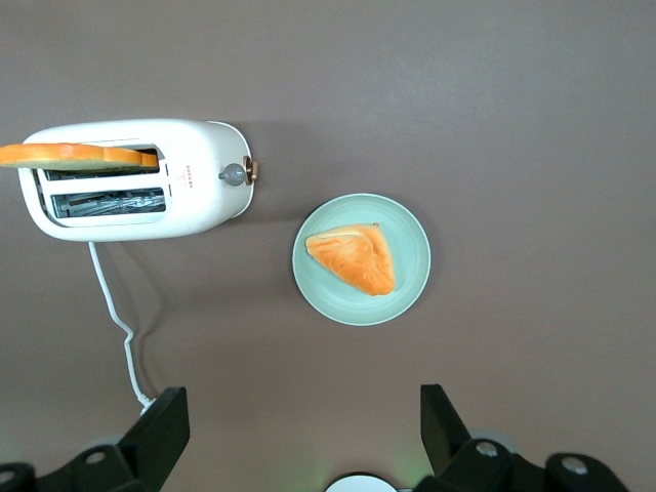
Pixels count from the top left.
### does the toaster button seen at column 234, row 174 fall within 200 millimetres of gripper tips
No.

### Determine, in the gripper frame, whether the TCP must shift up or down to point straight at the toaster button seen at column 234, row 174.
Up.

